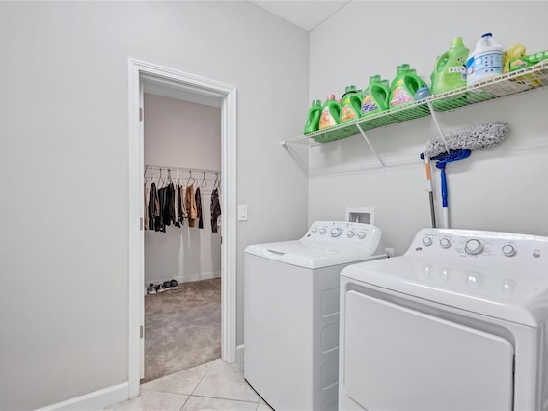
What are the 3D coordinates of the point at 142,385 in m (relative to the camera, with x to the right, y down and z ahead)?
(-0.84, 1.15, 1.79)

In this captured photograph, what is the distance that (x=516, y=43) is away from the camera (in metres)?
1.31

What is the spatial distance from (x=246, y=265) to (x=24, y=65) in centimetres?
158

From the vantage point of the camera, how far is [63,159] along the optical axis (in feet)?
4.91

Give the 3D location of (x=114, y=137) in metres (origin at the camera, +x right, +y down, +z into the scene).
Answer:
(-0.93, -0.40, 1.64)

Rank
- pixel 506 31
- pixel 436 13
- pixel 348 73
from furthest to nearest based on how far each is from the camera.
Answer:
pixel 348 73
pixel 436 13
pixel 506 31

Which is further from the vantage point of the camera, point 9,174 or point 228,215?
point 228,215

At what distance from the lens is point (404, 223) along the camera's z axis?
5.79 ft

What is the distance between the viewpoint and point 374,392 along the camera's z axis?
1035 mm

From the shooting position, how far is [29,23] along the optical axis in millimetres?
1414

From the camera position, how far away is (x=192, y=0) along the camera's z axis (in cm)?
191

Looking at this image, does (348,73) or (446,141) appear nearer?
(446,141)

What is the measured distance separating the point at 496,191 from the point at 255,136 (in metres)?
1.56

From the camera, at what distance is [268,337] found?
160 centimetres

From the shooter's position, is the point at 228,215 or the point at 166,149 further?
the point at 166,149

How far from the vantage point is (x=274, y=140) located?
2307mm

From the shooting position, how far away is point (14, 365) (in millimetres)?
1405

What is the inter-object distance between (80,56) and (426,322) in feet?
6.74

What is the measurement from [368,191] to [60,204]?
73.9 inches

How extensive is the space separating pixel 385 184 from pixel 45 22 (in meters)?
2.14

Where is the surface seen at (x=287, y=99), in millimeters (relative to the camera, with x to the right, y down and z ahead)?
(110, -895, 2377)

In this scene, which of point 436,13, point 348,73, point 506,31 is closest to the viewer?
point 506,31

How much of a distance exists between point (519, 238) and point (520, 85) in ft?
2.21
